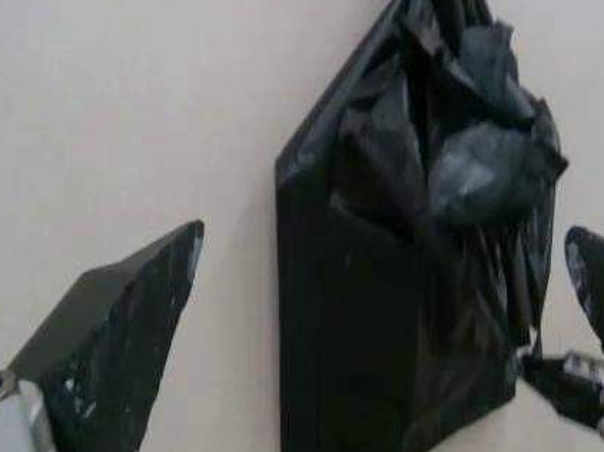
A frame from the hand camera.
Input: Can you estimate how far the spot at (169, 40) is from the spot at (271, 95)? I need it in centimetres. Number only.
Output: 8.6
Input: Need the closer of the spot at (453, 97) and the spot at (271, 95) to the camera.
Output: spot at (453, 97)
Input: How much is the distance from the spot at (453, 97) to the spot at (90, 159)? I need it in centimetres. Number only.
Output: 27.3
Input: Depth reading at the spot at (83, 158)? I need it in centimetres. Number only.
Output: 36.7
Input: If I'm looking through this camera, how far away is the spot at (151, 83)? I need it in centimetres. Number only.
Output: 37.2
Input: Can you tell if the spot at (169, 40) is more than 20 cm away from the camera? Write 1 for yes and 0 for no.
Output: 1
